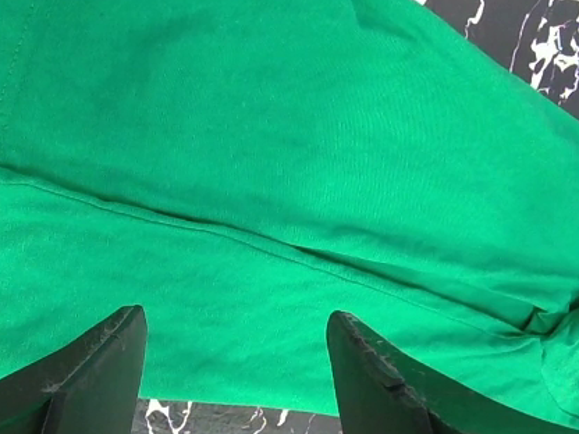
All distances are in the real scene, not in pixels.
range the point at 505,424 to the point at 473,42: 24.9 centimeters
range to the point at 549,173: 33.8 centimeters
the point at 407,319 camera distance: 32.5 centimeters
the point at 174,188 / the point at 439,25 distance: 14.3 centimeters
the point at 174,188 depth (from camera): 22.6 centimeters
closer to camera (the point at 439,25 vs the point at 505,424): the point at 505,424
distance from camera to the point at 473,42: 28.5 centimeters
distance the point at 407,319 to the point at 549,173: 12.2 centimeters
